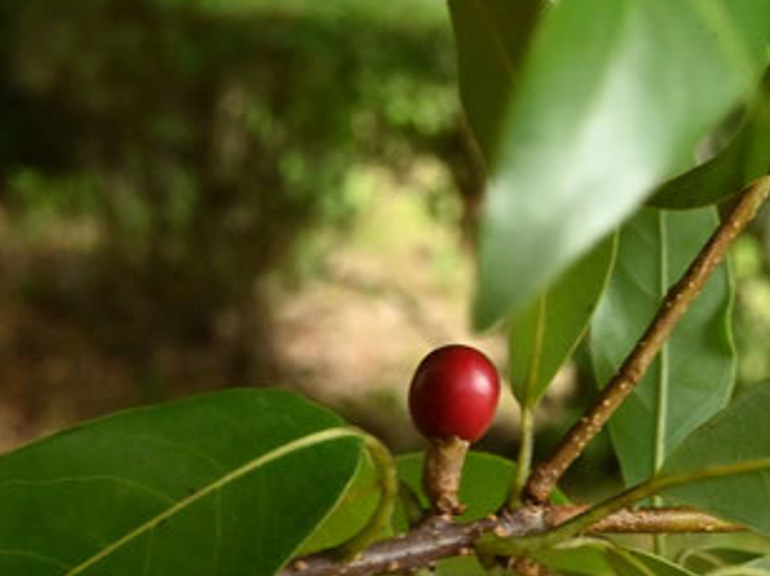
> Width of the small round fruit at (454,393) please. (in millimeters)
Probably around 11 mm.
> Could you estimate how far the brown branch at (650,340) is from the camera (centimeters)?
It's 35.1 cm away.
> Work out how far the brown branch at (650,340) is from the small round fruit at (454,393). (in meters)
The distance is about 0.027 m.
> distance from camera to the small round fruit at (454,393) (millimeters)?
It's about 361 mm away.
